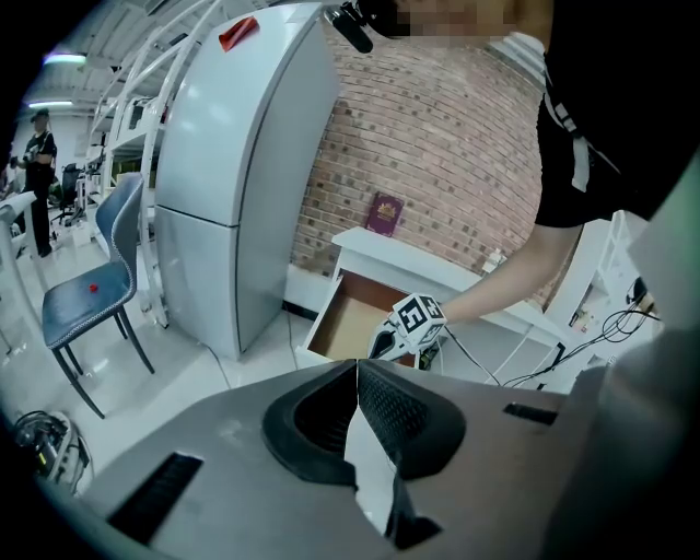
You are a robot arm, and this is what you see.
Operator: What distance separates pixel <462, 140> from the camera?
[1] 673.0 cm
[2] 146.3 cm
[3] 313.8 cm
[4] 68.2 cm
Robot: [4]
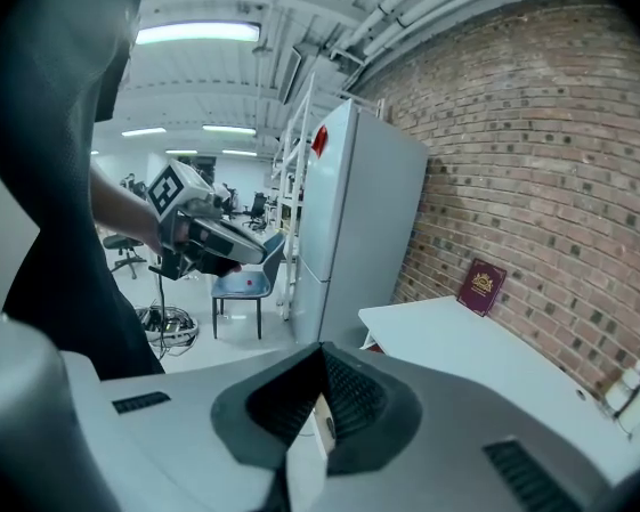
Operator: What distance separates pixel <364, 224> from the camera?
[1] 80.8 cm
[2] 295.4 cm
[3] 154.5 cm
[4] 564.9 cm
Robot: [1]
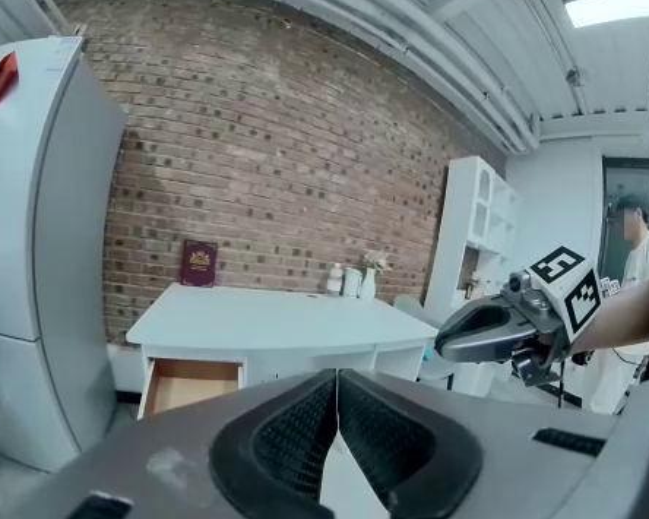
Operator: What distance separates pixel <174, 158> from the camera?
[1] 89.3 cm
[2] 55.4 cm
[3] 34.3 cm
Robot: [1]
